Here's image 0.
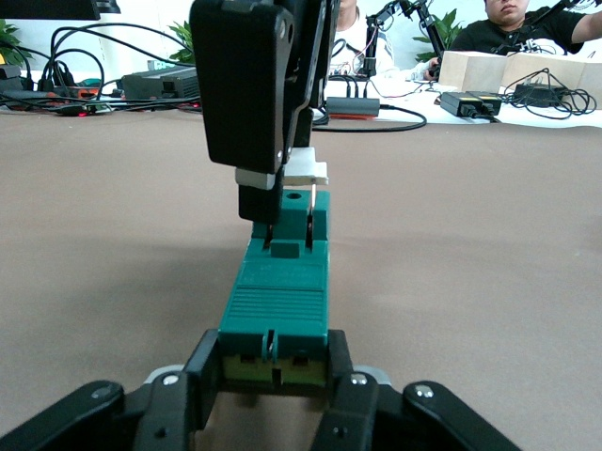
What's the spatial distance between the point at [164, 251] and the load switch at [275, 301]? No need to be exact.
Approx. 124 millimeters
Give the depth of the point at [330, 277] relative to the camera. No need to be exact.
Approx. 222 millimeters
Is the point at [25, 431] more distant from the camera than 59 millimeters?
Yes
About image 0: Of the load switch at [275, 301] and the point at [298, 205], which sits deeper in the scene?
The point at [298, 205]
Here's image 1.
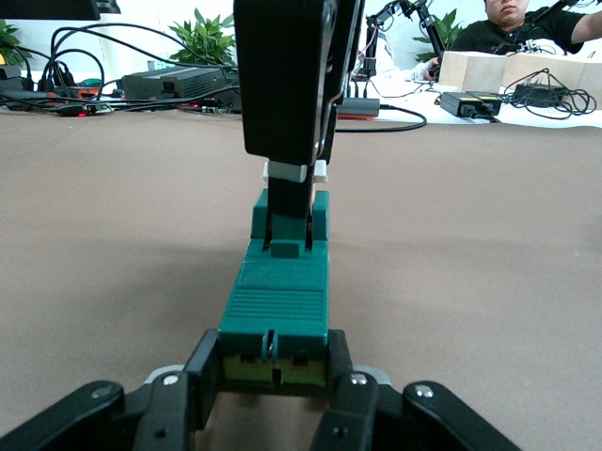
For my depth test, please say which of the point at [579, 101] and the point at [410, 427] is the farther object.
The point at [579, 101]
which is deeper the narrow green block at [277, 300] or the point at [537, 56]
The point at [537, 56]
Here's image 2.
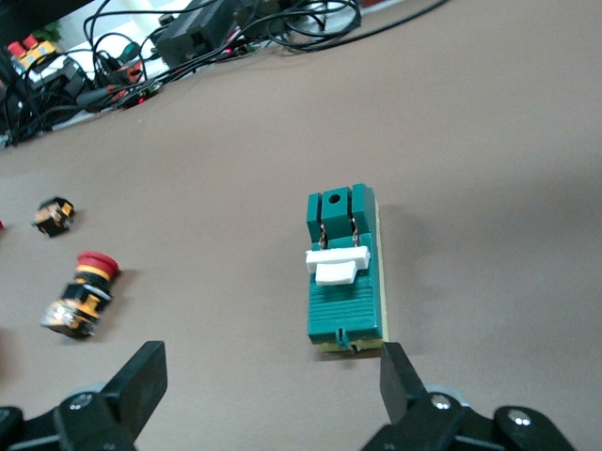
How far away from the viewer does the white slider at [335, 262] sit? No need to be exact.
Approx. 221 millimeters
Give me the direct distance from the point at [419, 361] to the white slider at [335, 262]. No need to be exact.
Approx. 75 millimeters
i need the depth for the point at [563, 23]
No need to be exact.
Approx. 356 millimeters
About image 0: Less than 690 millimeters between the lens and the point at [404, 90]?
No
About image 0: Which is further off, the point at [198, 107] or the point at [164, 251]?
The point at [198, 107]
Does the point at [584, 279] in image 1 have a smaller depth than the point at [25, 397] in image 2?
Yes
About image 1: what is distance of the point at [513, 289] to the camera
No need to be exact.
Approx. 213 millimeters
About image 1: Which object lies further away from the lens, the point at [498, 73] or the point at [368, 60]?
The point at [368, 60]
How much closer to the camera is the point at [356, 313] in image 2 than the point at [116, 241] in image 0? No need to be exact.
44 millimeters
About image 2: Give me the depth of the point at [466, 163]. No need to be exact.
Approx. 292 millimeters
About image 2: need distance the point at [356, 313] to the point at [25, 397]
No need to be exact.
Approx. 303 millimeters
